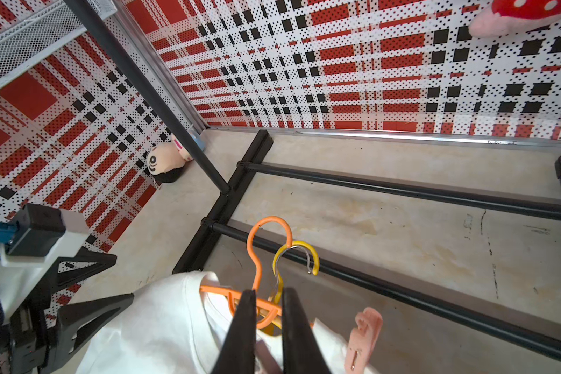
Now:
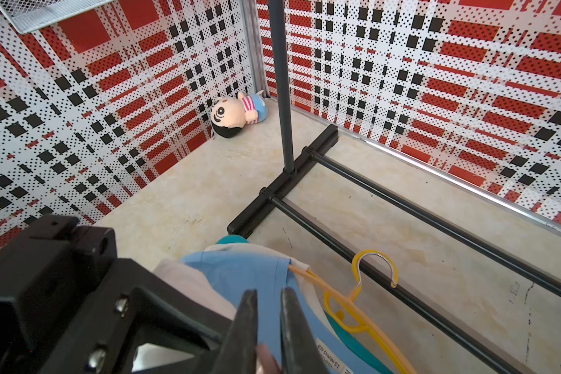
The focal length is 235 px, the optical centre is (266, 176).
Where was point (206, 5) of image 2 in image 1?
[105, 70]
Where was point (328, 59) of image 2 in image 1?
[235, 72]
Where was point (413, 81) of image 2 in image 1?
[309, 60]
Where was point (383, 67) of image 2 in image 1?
[279, 59]
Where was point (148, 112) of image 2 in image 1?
[80, 188]
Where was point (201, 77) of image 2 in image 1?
[128, 135]
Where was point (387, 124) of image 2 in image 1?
[312, 108]
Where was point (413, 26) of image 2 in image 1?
[280, 11]
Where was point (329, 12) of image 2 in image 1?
[212, 30]
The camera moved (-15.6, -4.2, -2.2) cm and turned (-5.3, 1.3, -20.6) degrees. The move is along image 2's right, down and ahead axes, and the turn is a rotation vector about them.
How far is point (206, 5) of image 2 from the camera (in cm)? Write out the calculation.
Same point in image 1: (105, 70)
Lens distortion: small, but non-square pixels can throw off triangulation
Depth by eye ≈ 59.4 cm
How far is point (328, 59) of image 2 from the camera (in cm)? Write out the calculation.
Same point in image 1: (235, 72)
Lens distortion: small, but non-square pixels can throw off triangulation
Depth by eye ≈ 62.4 cm
